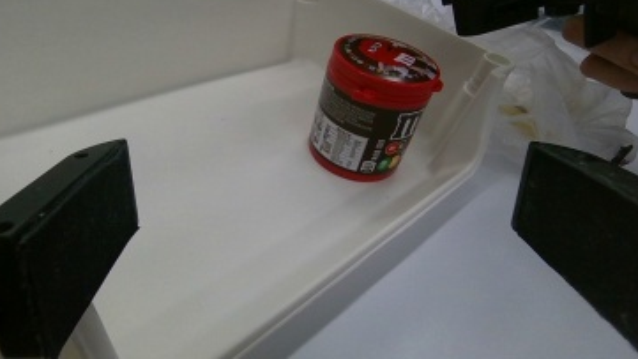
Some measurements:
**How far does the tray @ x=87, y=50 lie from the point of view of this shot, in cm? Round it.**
24 cm

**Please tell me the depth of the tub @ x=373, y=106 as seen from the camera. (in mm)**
214 mm

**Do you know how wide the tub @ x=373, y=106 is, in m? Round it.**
0.06 m

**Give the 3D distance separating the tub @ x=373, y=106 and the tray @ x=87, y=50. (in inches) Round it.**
7 in

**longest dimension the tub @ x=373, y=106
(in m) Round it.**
0.09 m

